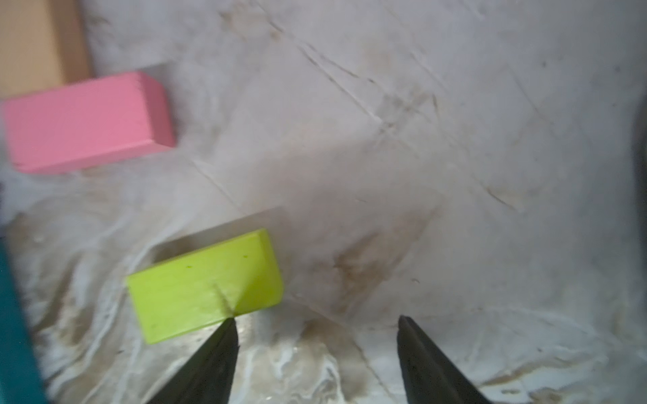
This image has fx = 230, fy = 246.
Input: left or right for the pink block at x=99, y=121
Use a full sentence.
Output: To bring the tool in line with the pink block at x=99, y=121, nudge it left.
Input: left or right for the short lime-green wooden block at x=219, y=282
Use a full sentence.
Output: To bring the tool in line with the short lime-green wooden block at x=219, y=282, nudge it left.
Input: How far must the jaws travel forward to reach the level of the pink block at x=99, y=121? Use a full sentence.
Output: The fingertips would draw even with the pink block at x=99, y=121 after a forward move of 3.4 cm.
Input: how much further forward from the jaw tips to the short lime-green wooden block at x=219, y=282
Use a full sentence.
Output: Along the gripper's pointing direction, the short lime-green wooden block at x=219, y=282 lies ahead of the fingertips by 0.8 cm.
